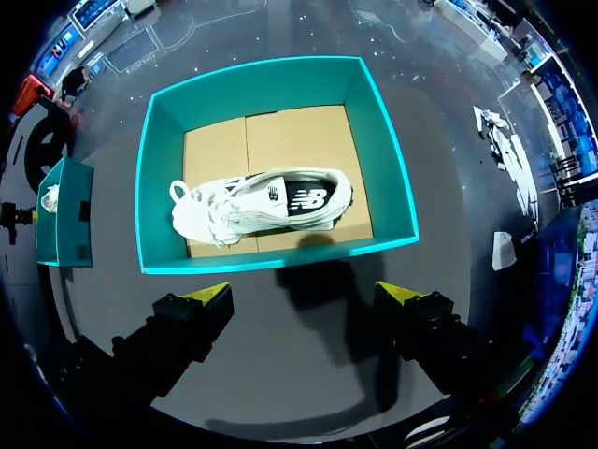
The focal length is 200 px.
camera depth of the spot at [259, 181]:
25.5 cm
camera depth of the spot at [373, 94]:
24.5 cm
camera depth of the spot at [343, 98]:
35.6 cm
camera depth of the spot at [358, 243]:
26.0 cm
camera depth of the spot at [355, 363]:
32.0 cm
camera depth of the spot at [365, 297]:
33.9 cm
